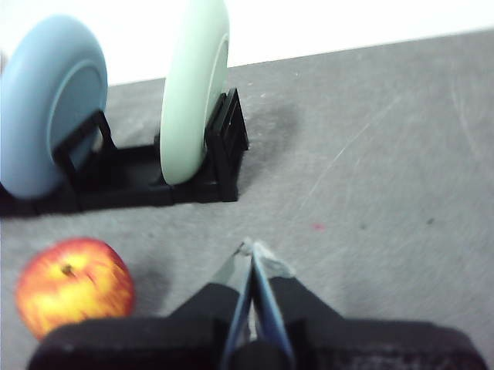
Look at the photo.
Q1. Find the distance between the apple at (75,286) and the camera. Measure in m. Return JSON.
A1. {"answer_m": 0.213}

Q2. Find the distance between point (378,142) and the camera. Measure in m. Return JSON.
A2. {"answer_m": 0.396}

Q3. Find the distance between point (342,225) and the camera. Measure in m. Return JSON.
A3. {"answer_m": 0.300}

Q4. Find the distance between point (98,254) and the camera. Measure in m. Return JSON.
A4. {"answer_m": 0.235}

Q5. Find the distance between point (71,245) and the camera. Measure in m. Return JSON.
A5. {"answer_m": 0.243}

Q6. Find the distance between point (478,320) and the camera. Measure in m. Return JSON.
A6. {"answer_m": 0.213}

